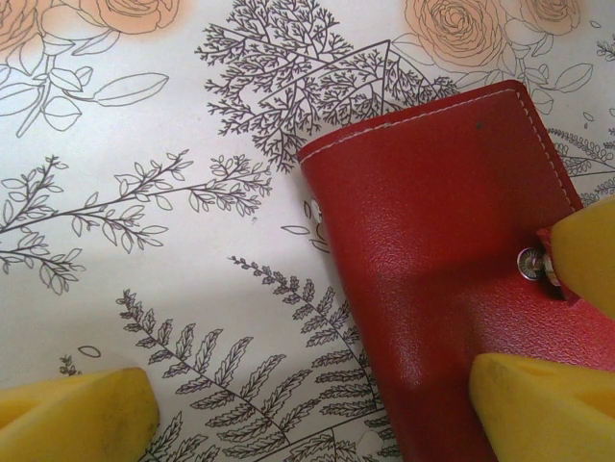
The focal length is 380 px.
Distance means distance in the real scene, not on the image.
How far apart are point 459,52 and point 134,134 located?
0.11m

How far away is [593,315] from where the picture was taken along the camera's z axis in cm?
9.8

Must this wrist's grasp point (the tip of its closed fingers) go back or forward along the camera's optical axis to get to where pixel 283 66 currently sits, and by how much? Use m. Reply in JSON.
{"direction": "forward", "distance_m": 0.021}

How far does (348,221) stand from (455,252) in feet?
0.09

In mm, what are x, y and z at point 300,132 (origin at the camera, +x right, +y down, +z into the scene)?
(-3, -29, 111)

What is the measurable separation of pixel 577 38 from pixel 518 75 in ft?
0.11

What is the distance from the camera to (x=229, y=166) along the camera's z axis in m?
0.10

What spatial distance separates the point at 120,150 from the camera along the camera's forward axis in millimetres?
100

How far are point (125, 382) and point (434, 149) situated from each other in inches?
3.72

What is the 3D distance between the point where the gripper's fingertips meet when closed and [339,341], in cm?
1.1

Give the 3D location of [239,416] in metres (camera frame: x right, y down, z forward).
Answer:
(-0.018, 0.047, 0.094)

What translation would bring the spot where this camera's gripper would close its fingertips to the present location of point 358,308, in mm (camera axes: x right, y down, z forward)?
(10, -15, 1)

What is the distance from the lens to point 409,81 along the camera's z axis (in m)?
0.12

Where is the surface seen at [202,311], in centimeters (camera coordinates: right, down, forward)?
(-2.8, 2.1, 9.7)

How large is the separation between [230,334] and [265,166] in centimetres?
4.7

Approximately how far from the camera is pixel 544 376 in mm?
76

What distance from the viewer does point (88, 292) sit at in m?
0.09

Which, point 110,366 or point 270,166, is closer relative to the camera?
point 110,366

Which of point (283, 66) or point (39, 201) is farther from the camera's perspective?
point (283, 66)

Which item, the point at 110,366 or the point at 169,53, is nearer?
the point at 110,366

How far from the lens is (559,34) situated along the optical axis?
13.8 cm

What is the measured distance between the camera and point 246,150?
10.7 cm

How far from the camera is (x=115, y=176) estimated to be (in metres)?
0.10

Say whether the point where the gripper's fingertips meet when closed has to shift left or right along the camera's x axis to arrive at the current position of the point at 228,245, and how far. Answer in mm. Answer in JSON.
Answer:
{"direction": "left", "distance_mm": 24}

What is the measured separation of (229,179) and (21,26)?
70mm
